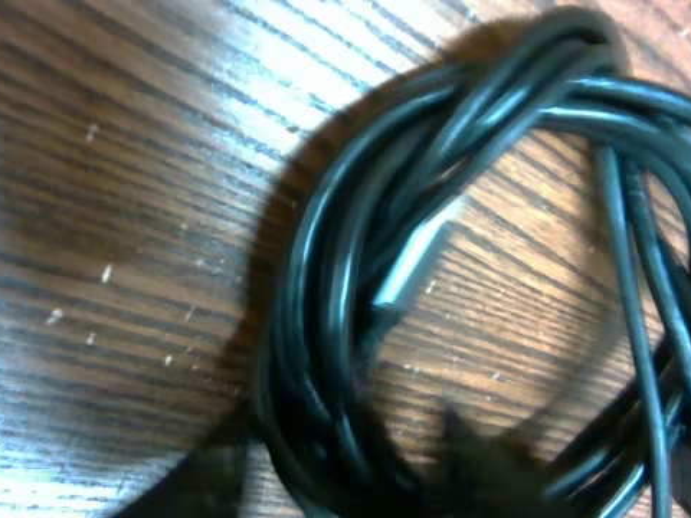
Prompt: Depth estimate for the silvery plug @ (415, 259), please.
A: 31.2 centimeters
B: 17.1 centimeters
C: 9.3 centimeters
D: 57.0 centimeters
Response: C

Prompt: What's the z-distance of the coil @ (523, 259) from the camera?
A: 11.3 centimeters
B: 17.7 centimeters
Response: A

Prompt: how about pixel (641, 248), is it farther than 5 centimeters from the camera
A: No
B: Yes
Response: B

